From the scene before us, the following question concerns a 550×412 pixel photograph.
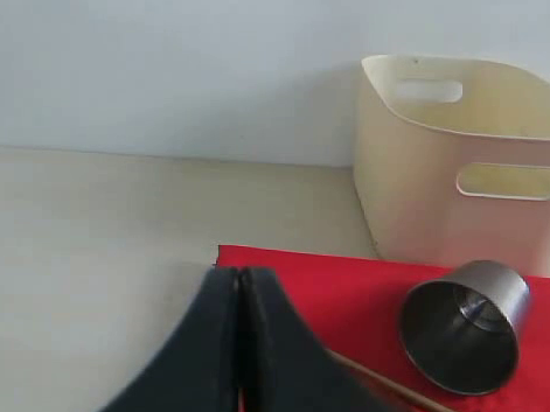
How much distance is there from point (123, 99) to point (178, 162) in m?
0.097

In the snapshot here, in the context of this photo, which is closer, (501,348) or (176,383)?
(176,383)

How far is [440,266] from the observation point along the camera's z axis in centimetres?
50.2

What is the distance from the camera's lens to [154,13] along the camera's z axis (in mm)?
598

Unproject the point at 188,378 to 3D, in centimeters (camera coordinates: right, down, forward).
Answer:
(-1.1, 2.2, 7.7)

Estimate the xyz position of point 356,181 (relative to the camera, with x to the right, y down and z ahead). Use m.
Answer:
(0.089, -0.027, 0.633)

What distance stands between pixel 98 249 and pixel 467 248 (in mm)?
313

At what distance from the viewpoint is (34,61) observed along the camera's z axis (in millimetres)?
623

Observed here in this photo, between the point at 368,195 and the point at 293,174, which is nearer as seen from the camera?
the point at 368,195

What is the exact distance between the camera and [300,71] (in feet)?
2.088

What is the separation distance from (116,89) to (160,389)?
613 mm

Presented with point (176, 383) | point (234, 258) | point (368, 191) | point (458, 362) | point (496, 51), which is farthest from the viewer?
point (496, 51)

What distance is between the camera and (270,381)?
0.254 ft

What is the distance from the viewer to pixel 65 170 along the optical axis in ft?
2.073

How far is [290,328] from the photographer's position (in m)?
0.092

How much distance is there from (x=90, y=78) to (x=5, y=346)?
0.340 m

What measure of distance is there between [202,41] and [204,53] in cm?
1.3

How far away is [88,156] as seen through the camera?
2.198 ft

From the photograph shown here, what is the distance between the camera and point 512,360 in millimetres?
387

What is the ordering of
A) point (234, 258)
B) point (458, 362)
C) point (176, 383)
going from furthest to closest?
point (234, 258) → point (458, 362) → point (176, 383)

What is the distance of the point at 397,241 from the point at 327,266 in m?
0.070

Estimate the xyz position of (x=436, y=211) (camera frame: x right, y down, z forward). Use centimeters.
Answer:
(12.8, 0.4, 47.2)

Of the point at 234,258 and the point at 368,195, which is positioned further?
the point at 368,195
